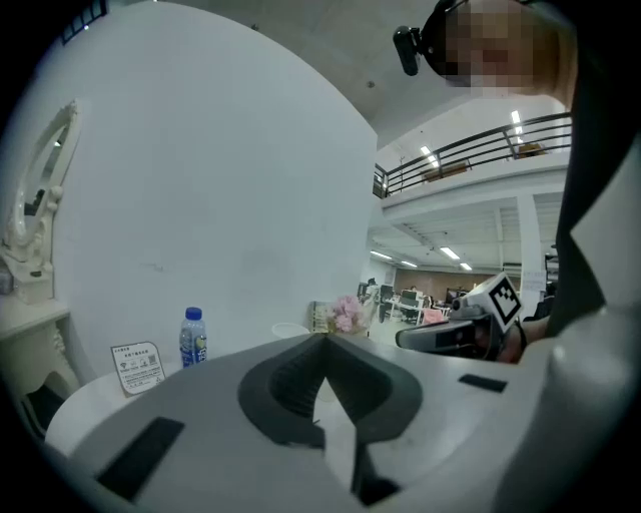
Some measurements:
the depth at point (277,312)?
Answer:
52.2 cm, roughly.
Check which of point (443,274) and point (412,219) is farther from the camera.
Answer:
That's point (443,274).
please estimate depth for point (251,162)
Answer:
Close to 47.1 cm.
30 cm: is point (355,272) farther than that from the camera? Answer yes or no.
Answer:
yes
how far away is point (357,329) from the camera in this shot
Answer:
It's about 35.4 cm away.
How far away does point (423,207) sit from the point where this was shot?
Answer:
223.1 cm.
